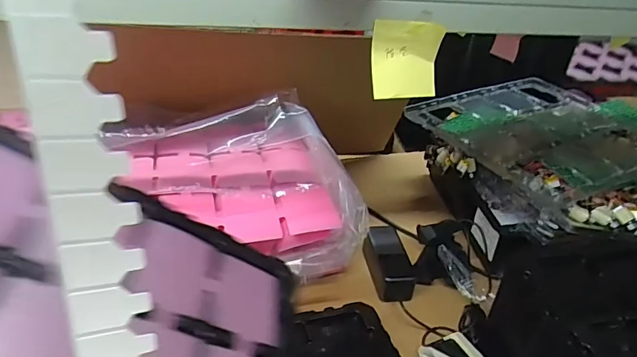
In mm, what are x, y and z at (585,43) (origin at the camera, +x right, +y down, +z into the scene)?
(755, -381, 1294)

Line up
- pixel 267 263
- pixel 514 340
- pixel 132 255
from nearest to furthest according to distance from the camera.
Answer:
pixel 132 255 → pixel 267 263 → pixel 514 340

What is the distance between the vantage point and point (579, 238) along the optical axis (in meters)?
0.628

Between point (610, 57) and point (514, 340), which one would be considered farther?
point (610, 57)

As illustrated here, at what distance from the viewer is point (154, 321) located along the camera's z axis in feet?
1.242

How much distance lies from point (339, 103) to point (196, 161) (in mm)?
429

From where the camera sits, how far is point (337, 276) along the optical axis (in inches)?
30.08

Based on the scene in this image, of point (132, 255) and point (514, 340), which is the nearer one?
point (132, 255)

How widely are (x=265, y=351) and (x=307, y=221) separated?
0.725ft

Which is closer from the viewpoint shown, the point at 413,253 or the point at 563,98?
the point at 413,253

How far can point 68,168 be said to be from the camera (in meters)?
0.159

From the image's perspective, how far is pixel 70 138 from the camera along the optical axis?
154 millimetres

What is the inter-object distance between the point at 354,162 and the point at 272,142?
0.357m

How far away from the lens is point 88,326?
18.1cm

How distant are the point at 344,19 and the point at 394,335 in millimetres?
441

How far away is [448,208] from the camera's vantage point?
892mm

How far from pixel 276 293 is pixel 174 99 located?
0.553 meters

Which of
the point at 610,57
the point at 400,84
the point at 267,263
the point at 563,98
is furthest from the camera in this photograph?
the point at 610,57

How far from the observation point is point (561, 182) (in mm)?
690

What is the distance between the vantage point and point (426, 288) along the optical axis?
0.743 metres

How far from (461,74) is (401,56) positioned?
65.4 centimetres

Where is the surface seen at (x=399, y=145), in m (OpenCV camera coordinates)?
(0.201, -0.081, 1.133)

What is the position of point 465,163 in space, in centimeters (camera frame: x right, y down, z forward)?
(26.3, -2.7, 81.9)
